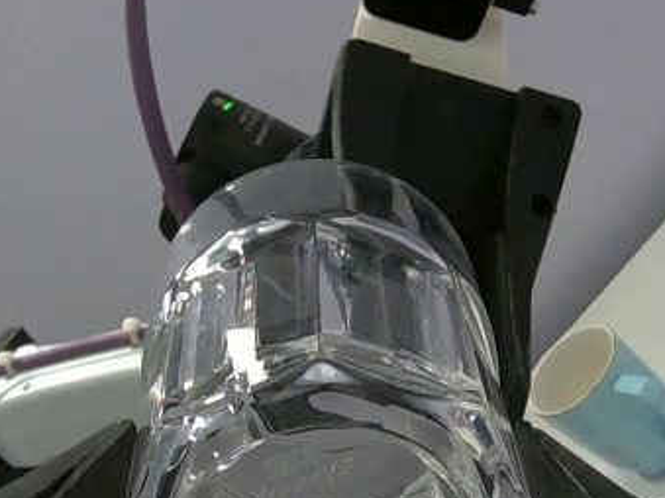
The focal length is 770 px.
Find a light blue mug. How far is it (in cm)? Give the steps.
Position in the image: (597, 391)
Edges: (578, 442), (650, 370)
Size in pixels = √((650 − 578)² + (442 − 370)²) = 102 px
Physical size ≈ 7.5 cm
Depth = focal length × physical size ÷ size in pixels = 770 × 7.5 ÷ 102 = 56.6 cm
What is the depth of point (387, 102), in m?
0.23
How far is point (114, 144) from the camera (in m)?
0.74
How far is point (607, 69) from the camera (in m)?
0.78
